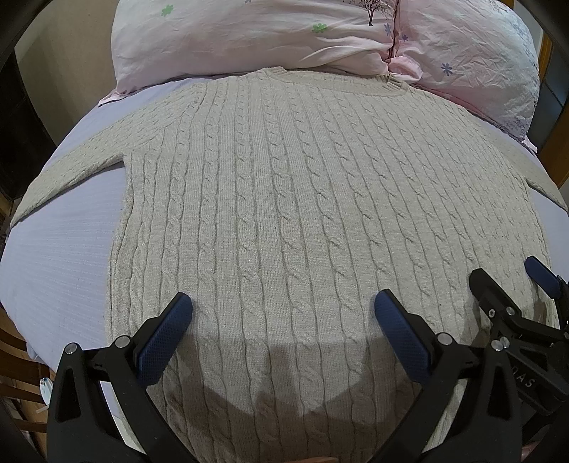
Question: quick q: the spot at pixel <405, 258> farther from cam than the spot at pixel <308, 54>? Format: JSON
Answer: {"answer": false}

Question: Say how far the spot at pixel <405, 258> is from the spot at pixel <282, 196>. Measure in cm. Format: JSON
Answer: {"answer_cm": 8.6}

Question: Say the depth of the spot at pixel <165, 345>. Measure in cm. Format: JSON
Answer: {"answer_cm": 7.3}

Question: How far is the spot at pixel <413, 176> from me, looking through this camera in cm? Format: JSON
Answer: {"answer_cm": 15.1}

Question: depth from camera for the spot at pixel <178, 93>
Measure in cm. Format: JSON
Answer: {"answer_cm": 23.7}

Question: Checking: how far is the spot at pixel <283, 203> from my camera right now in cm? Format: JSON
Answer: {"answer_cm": 13.7}

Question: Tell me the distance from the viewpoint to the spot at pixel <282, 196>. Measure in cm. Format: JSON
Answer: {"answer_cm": 14.0}

